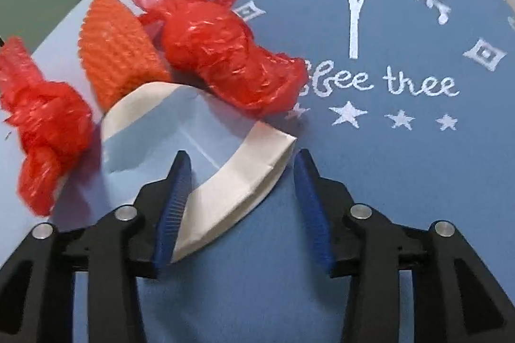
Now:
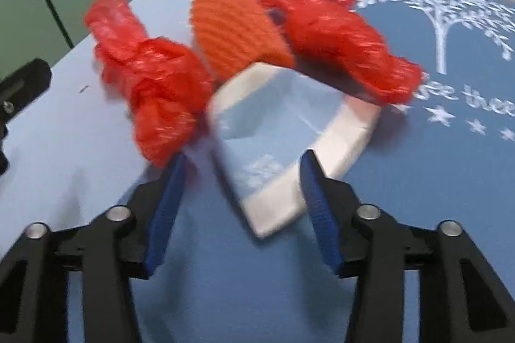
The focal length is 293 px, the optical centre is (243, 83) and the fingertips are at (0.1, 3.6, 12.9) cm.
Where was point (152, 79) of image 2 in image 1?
[27, 129]
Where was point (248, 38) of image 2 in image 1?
[122, 62]
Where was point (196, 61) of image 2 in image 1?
[74, 98]
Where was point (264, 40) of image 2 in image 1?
[138, 61]
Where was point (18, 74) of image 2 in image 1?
out of view
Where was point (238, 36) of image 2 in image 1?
[114, 62]
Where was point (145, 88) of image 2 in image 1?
[27, 138]
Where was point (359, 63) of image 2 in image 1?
[215, 75]
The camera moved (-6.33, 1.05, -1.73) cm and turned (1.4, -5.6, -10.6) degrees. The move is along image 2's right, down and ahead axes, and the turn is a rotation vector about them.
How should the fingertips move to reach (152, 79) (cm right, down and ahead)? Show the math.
Same point in image 1: (27, 129)
Lens distortion: too large to triangulate
Depth by eye: about 16.7 cm
Right of the camera: about -5.4 cm
Down from the camera: about -0.2 cm
Offset = (right, down, depth) - fingertips = (-5.4, -0.2, 16.7) - (0.1, 3.6, 12.9) = (-5.5, -3.8, 3.8) cm
Is that point where the fingertips would close? no
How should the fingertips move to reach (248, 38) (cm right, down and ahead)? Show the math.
Same point in image 1: (122, 62)
Lens distortion: too large to triangulate
Depth by eye: about 18.9 cm
Right of the camera = (x - centre x) * depth / focal length = (248 - 243) * 18.9 / 293 = 0.3 cm
Down from the camera = (y - centre y) * depth / focal length = (38 - 83) * 18.9 / 293 = -2.9 cm
Offset = (right, down, depth) - fingertips = (0.3, -2.9, 18.9) - (0.1, 3.6, 12.9) = (0.2, -6.5, 6.0) cm
Is that point where the fingertips would close? no
